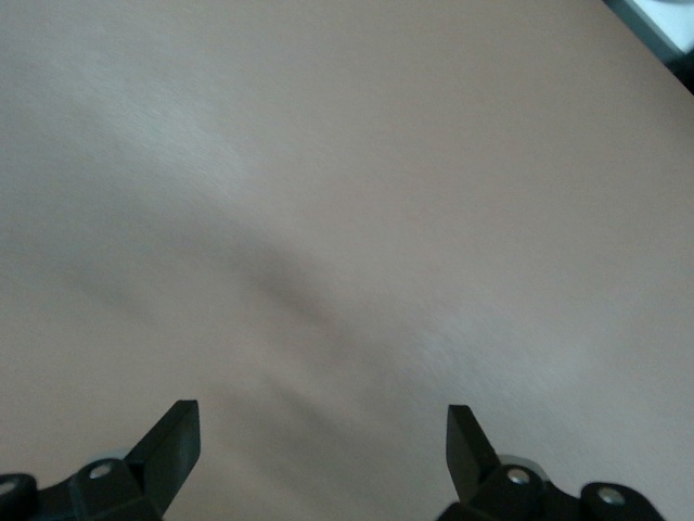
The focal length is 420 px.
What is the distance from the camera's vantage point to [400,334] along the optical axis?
24.7 centimetres

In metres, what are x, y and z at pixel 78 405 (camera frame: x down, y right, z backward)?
(0.076, -0.148, -0.226)

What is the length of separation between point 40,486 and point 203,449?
8.7cm

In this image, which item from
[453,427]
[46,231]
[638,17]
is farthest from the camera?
[638,17]

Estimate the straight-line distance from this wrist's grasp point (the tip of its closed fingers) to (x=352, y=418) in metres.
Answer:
0.088

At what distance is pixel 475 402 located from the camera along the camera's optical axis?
0.839ft

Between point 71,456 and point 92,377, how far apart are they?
0.150 feet

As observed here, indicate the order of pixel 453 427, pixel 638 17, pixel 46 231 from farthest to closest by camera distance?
pixel 638 17 > pixel 46 231 > pixel 453 427

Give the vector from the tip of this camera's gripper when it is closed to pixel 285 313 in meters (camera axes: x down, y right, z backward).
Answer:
(-0.035, -0.026, -0.073)

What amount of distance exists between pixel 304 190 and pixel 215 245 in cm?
5.7

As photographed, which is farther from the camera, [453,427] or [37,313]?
[37,313]

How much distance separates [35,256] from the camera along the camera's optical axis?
0.714ft

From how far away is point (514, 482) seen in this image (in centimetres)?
10.2

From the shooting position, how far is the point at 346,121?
23.4cm

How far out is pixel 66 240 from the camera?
0.719 feet

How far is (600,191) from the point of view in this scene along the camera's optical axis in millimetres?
257

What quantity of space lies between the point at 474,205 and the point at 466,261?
1.29 inches

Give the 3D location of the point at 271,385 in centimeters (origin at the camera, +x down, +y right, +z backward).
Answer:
(6.9, -4.5, -23.9)

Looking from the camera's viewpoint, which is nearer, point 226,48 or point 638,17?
point 226,48

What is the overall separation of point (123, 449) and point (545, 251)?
0.269m

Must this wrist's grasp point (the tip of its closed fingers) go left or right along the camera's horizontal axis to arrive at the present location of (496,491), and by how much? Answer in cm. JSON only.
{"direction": "right", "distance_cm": 4.5}

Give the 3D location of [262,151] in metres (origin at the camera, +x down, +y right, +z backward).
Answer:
(-0.062, -0.048, -0.229)

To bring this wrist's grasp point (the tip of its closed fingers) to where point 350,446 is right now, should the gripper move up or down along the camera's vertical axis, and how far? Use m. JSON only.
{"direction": "down", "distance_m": 0.045}

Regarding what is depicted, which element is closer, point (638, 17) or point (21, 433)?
point (21, 433)

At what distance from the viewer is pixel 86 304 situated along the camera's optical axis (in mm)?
223

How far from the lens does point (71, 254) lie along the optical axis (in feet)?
0.721

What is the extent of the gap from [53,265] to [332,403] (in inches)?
6.62
